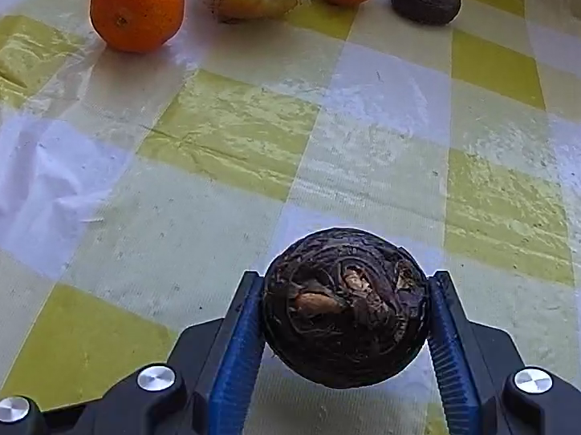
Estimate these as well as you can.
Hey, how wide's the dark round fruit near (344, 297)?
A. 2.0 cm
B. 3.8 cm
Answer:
B
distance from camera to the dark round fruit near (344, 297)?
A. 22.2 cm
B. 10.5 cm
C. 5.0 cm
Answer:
B
